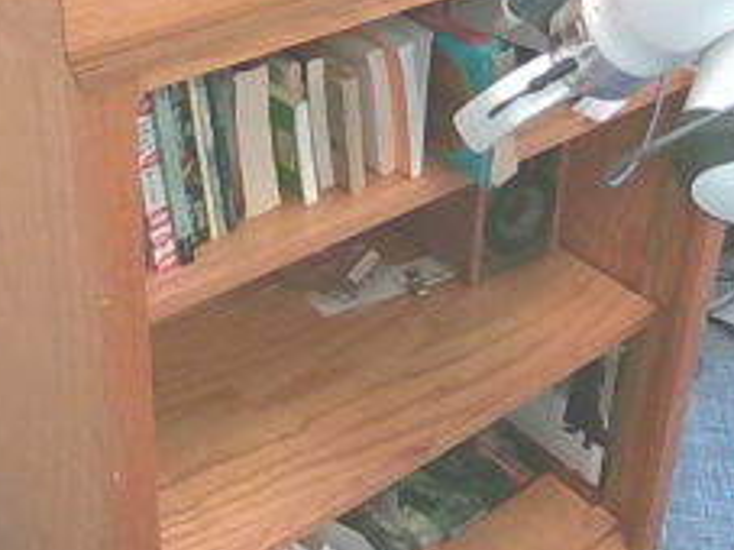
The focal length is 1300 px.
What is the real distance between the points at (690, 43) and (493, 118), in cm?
15.4
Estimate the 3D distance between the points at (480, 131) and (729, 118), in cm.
20.0
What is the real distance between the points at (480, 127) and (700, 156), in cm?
18.3
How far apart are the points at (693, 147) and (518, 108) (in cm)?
14.3
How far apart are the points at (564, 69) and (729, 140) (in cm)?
15.3
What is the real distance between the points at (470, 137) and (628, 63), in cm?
13.4
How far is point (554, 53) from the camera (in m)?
0.955
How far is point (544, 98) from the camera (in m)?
0.941
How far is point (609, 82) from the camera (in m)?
0.934
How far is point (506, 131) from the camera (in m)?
0.947
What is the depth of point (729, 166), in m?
0.823
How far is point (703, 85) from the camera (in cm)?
86.7
